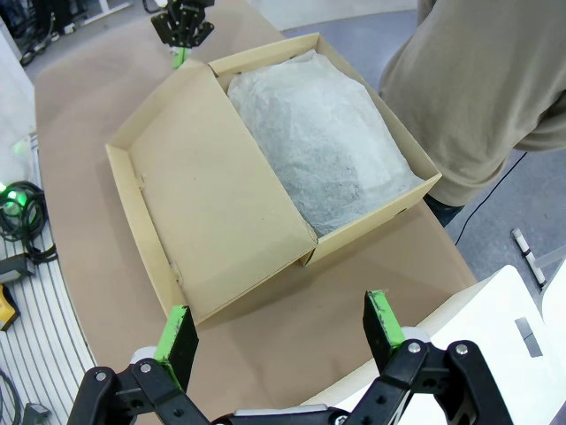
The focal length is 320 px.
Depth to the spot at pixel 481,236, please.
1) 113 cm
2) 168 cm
1) 113 cm
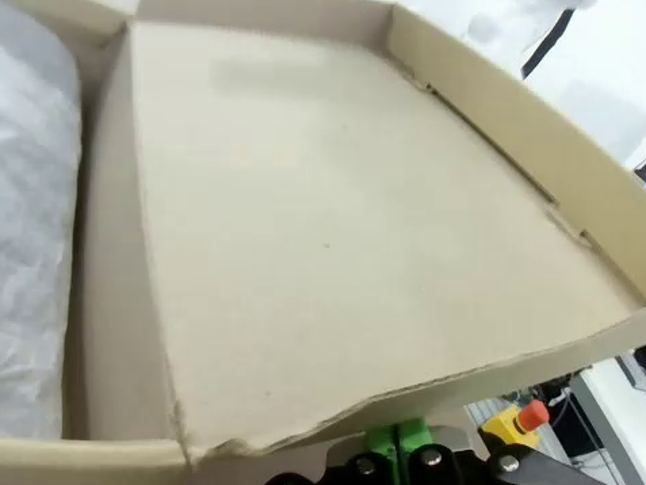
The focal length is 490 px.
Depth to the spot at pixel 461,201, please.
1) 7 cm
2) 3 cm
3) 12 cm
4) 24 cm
4) 24 cm
